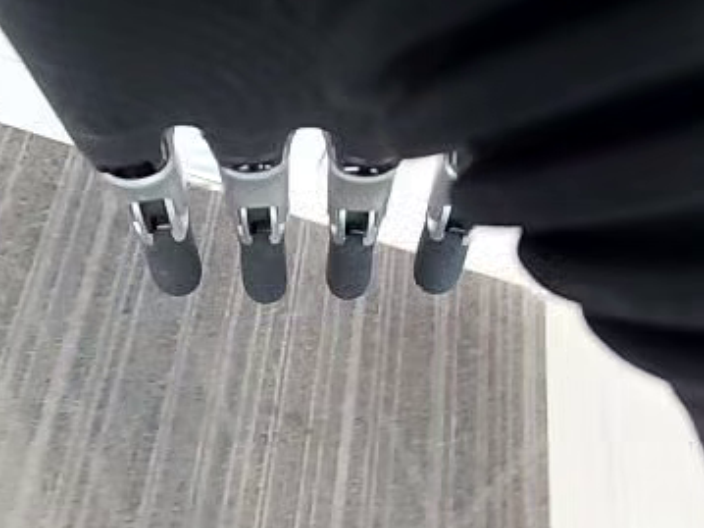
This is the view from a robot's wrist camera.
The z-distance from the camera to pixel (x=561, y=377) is 71.1 centimeters.
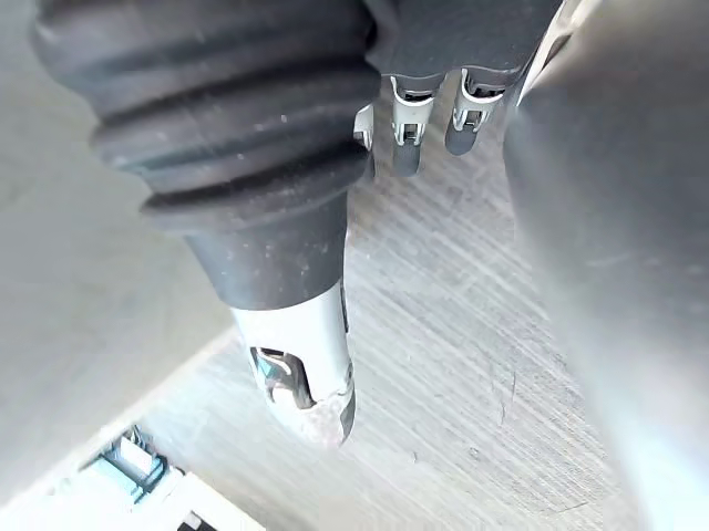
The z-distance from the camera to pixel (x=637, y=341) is 9.9 centimeters.
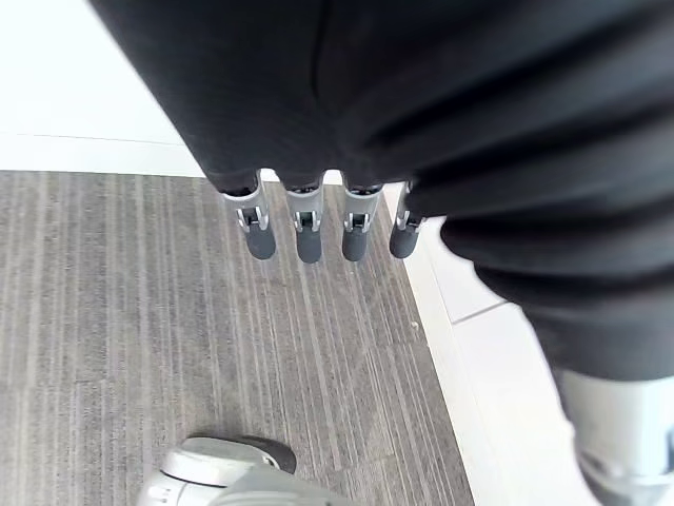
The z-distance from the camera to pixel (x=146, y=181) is 62.8 centimeters.
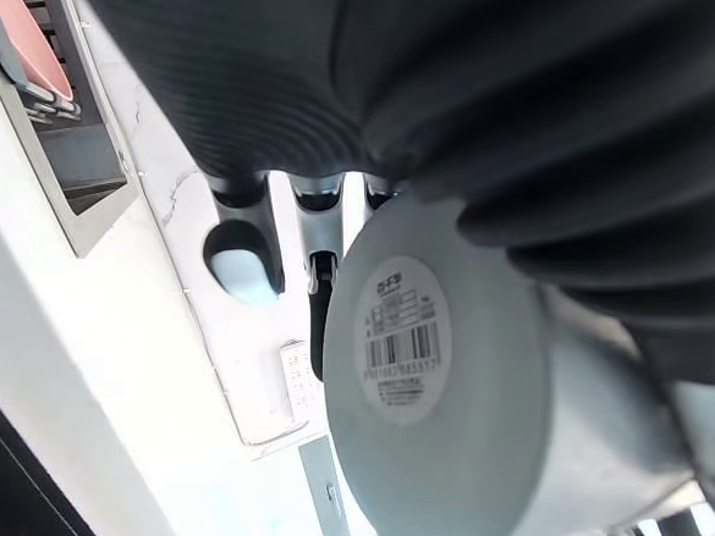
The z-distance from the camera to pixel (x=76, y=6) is 43.2 centimeters.
